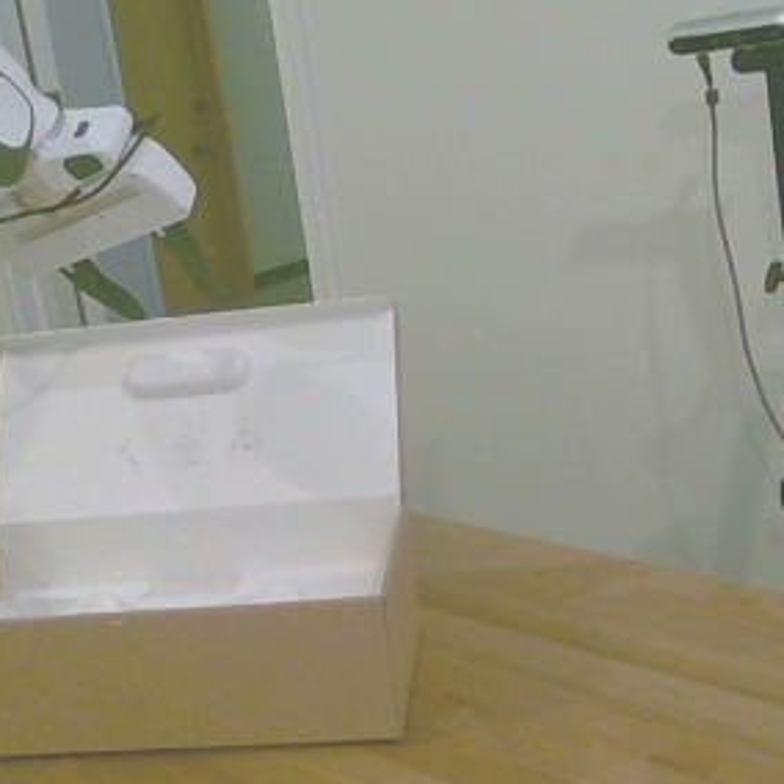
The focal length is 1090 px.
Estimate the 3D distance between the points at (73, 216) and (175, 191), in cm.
10.6
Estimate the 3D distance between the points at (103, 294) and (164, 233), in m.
0.110
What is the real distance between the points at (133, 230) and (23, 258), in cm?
12.0
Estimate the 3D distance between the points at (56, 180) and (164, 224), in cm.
10.4
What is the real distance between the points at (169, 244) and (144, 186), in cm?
7.4
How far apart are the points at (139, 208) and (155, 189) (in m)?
0.033
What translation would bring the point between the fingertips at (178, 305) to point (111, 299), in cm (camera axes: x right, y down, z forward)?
-6.1, -0.5, -1.2
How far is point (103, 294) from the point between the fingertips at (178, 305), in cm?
7.1
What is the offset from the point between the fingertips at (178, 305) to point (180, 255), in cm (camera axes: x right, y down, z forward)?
1.5, -4.3, -6.5
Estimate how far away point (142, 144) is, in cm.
92.4
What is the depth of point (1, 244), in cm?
99.6
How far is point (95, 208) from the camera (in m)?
0.956
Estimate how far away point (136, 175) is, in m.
0.911
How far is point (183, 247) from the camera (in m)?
0.990
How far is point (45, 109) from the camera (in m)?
0.899
